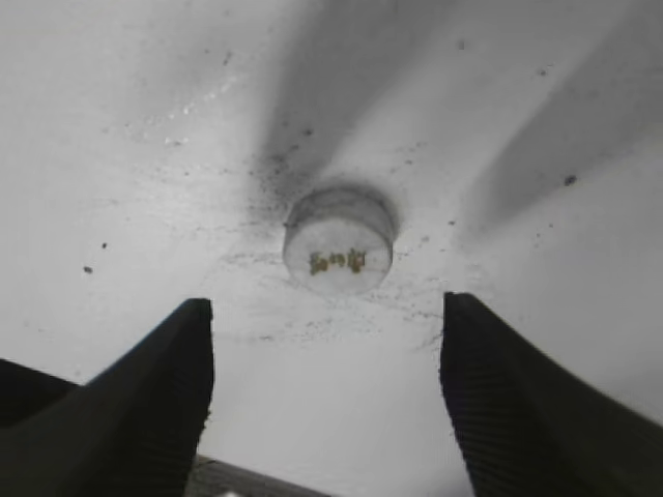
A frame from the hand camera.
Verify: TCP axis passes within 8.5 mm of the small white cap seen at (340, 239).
No.
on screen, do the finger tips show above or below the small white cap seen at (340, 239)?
Below.
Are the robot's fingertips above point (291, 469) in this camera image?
Yes.
